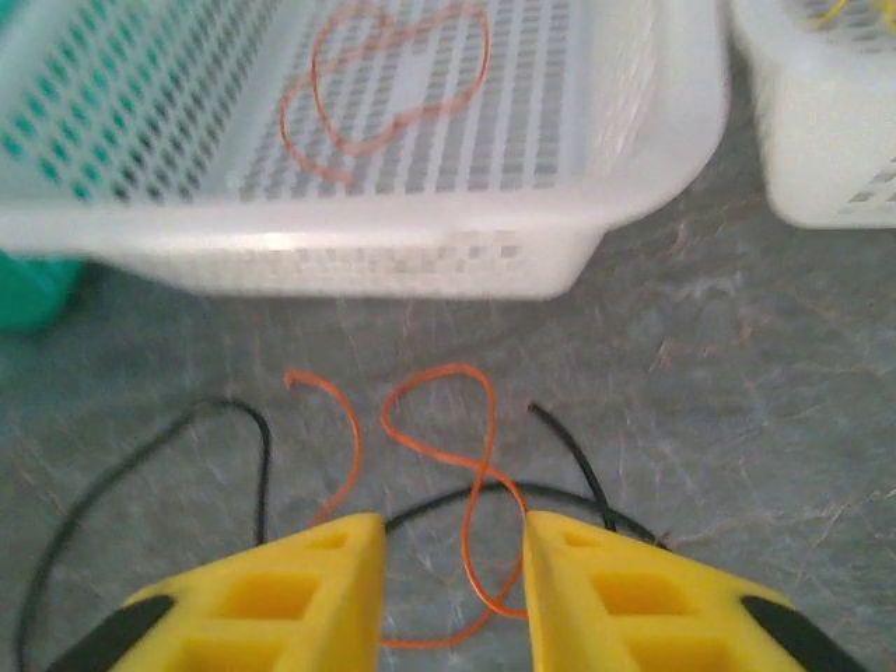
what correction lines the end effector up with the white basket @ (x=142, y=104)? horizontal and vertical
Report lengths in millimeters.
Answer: 151mm left / 57mm up
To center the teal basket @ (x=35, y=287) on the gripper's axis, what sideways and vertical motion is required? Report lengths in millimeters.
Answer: 203mm left / 23mm down
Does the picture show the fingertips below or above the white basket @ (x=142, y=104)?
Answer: below
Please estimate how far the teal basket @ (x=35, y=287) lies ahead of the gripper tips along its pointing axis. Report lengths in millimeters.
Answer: 176mm
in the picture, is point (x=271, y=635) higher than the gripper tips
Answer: no
